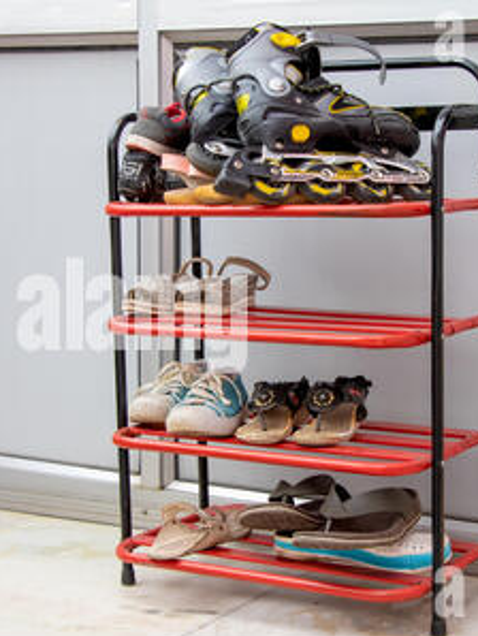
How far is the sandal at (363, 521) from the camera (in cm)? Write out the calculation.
Edge pixels: (290, 535), (420, 518)
Real span: about 23.2 cm
Span in pixels = sqrt((420 - 290)^2 + (535 - 518)^2) = 131 px
Focal length: about 1370 px
Depth = focal length * real span / span in pixels = 1370 * 23.2 / 131 = 242.6 cm
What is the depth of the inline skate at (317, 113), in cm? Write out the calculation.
Edge pixels: (216, 179), (431, 179)
Real span: about 34.9 cm
Span in pixels = 431 - 216 = 215 px
Depth = focal length * real span / span in pixels = 1370 * 34.9 / 215 = 222.4 cm
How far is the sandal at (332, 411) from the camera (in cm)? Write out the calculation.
Edge pixels: (292, 440), (370, 380)
Real span: about 17.1 cm
Span in pixels = sqrt((370 - 292)^2 + (440 - 380)^2) = 98 px
Depth = focal length * real span / span in pixels = 1370 * 17.1 / 98 = 239.1 cm
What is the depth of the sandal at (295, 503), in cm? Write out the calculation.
Edge pixels: (238, 515), (351, 496)
Real span: about 20.1 cm
Span in pixels = sqrt((351 - 238)^2 + (515 - 496)^2) = 115 px
Depth = focal length * real span / span in pixels = 1370 * 20.1 / 115 = 239.5 cm
